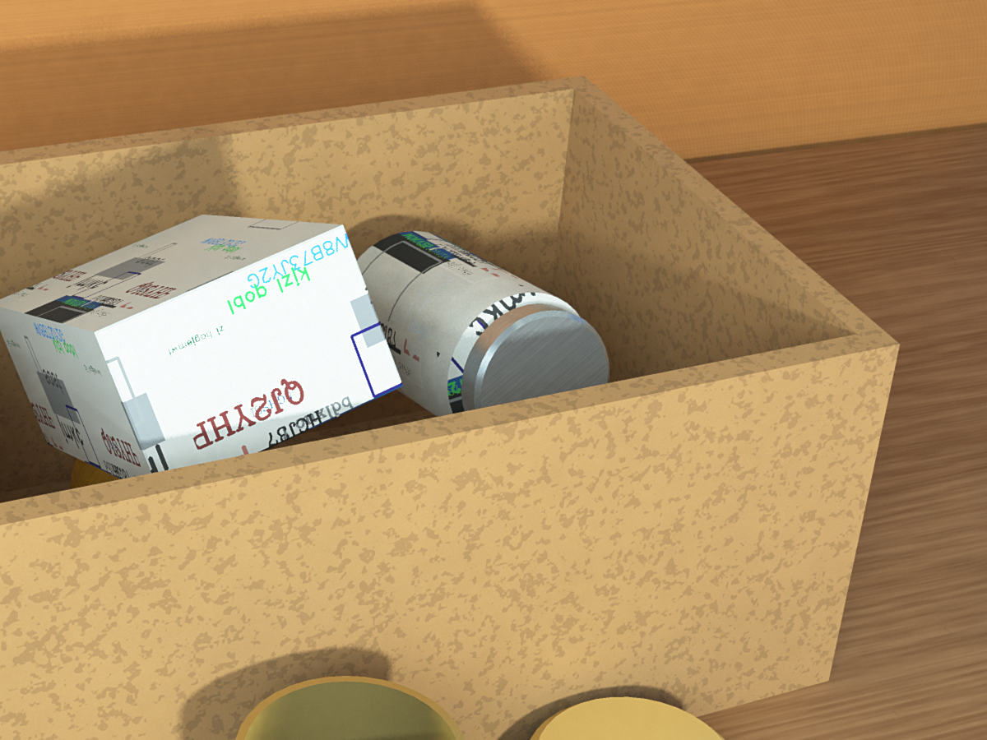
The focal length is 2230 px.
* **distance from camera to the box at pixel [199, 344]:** 79.6 cm
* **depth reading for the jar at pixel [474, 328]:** 90.9 cm
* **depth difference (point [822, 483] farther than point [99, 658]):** 12.4 cm
